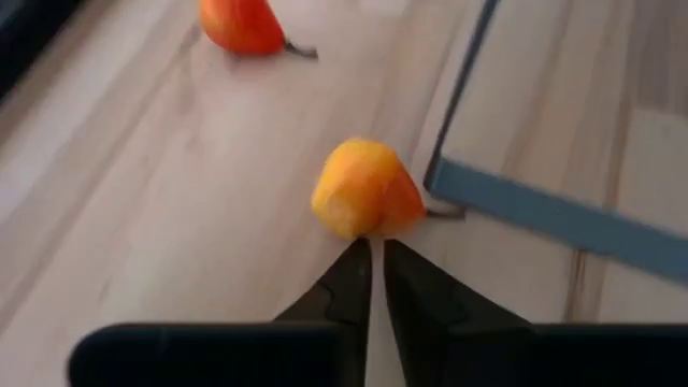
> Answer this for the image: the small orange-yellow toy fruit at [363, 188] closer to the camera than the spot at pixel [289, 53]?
Yes.
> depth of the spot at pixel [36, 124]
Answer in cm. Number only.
15
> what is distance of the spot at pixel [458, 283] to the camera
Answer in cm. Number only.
7
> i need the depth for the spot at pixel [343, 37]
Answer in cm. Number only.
15
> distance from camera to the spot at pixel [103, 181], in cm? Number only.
13
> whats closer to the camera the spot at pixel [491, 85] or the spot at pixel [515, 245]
spot at pixel [515, 245]
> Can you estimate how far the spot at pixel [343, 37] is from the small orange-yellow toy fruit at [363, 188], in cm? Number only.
8
